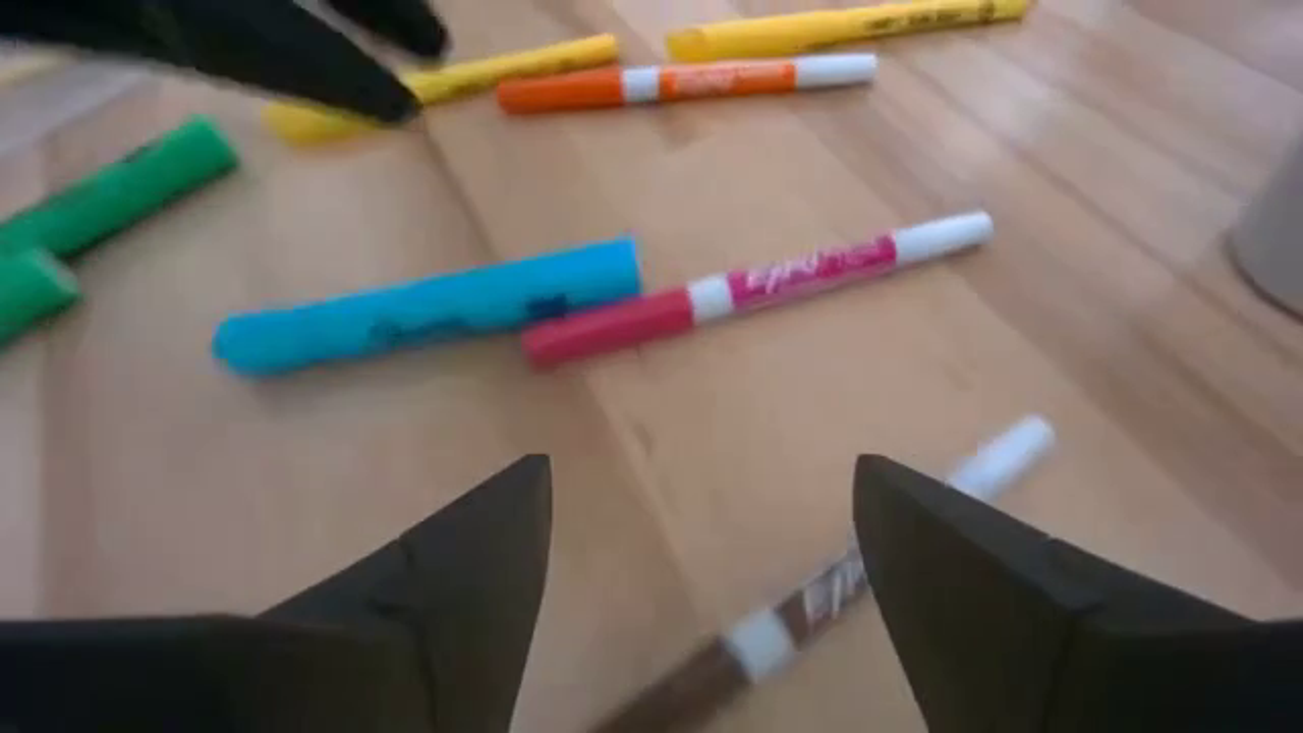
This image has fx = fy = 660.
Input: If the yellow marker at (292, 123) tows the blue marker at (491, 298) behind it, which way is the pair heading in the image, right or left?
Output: left
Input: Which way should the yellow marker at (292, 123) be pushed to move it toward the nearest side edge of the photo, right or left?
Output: left
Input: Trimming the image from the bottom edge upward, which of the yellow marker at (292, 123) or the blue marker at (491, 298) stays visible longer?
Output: the yellow marker
